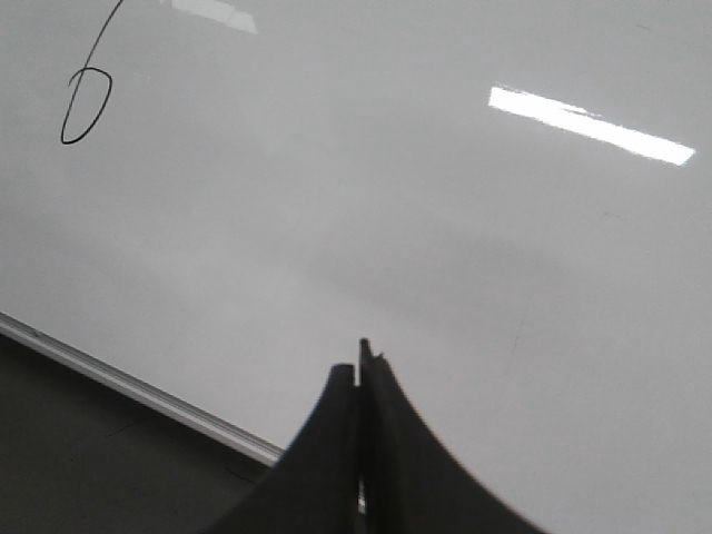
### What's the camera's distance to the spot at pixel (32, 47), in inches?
16.0 in

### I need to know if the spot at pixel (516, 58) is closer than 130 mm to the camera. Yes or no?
no

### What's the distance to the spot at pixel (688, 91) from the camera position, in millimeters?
295 mm

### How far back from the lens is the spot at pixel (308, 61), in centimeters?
35.1 cm

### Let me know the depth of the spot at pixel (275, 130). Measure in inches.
14.4 in

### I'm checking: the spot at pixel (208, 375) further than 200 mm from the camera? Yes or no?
yes

